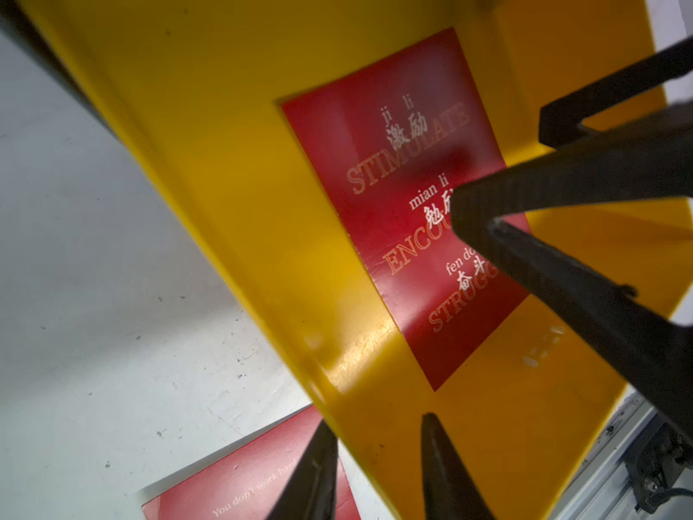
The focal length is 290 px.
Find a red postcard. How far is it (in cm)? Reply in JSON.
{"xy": [395, 134], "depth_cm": 13.1}
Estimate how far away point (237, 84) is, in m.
0.10
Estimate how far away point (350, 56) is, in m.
0.12
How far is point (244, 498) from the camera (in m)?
0.17
